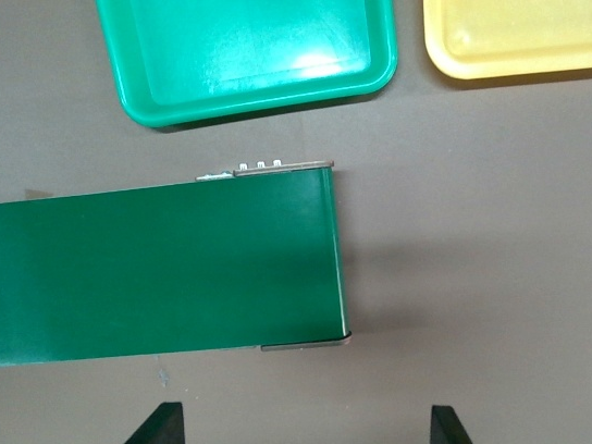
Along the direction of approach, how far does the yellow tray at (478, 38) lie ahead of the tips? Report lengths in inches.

approx. 9.5 in

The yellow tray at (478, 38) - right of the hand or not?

yes

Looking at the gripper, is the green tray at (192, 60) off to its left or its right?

left

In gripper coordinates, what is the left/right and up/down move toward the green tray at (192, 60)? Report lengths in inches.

4.9 in left, 8.7 in up

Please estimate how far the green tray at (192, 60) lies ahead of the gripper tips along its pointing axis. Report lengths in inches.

approx. 10.1 in

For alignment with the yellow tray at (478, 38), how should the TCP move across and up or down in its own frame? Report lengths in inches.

5.5 in right, 9.3 in up

